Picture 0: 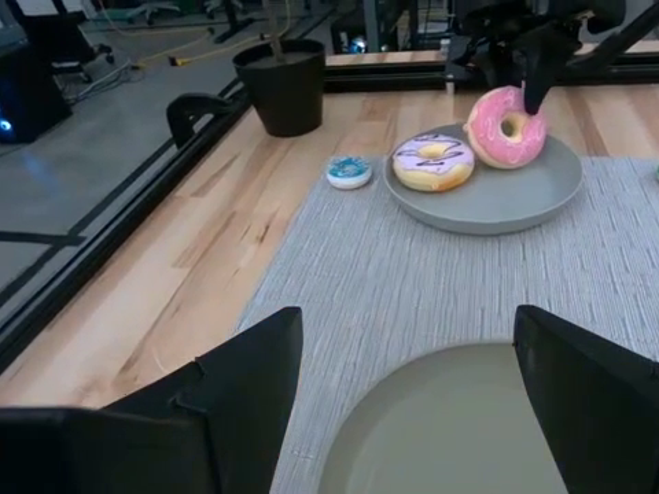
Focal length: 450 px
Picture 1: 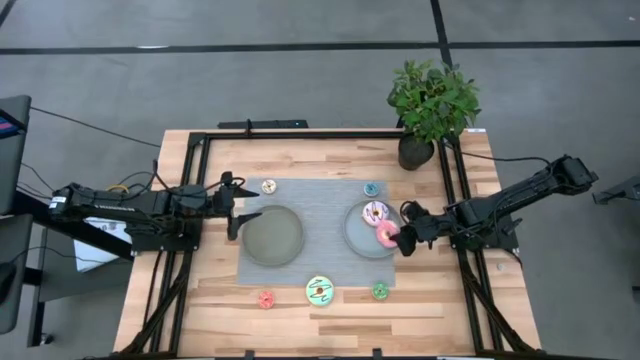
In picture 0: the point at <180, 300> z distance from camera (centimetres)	39.3
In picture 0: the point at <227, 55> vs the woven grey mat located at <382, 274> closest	woven grey mat located at <382, 274>
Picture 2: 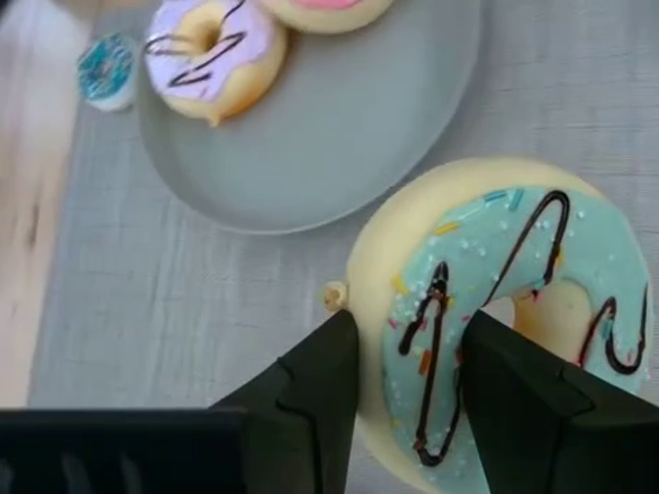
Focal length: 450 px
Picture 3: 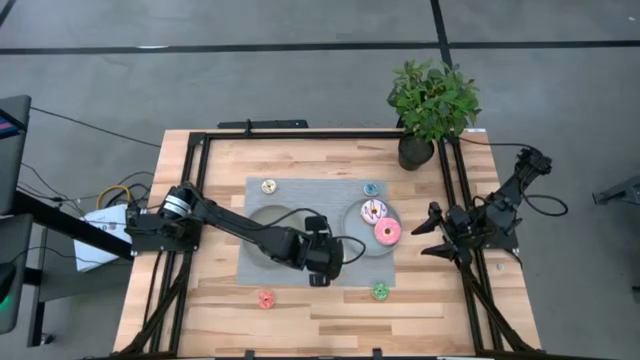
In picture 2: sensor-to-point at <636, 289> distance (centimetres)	9.5
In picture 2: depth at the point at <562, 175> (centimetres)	9.1
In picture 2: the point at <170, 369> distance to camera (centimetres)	25.2
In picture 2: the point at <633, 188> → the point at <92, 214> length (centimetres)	30.0
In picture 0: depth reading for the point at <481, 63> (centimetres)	47.5
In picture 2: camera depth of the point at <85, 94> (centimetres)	29.1
